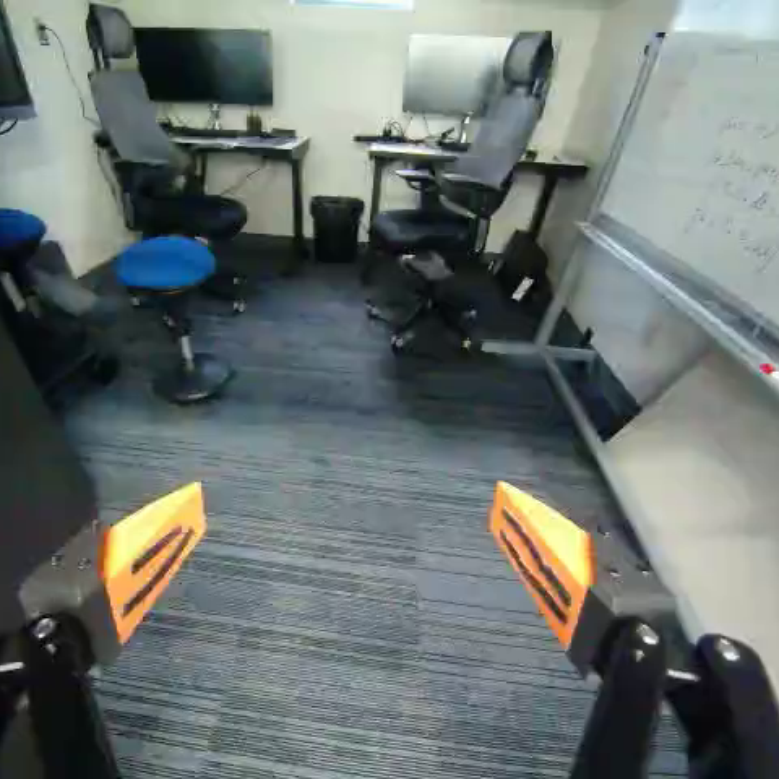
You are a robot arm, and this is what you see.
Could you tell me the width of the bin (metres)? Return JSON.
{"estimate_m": 0.3}
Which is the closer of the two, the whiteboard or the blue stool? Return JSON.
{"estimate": "whiteboard"}
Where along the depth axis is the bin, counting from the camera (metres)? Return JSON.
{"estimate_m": 2.8}
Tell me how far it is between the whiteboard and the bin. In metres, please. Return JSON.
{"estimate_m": 2.3}
